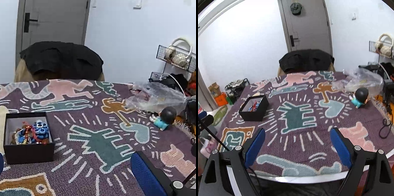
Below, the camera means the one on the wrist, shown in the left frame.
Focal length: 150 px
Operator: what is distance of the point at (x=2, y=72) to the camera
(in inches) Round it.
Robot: 59
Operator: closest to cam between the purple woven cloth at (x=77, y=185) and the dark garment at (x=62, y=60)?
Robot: purple woven cloth
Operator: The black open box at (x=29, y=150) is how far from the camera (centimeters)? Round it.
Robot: 26
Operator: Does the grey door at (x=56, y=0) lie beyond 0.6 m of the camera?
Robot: yes
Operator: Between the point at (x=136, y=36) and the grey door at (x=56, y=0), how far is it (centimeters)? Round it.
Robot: 103
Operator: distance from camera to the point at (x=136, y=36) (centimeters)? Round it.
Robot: 122
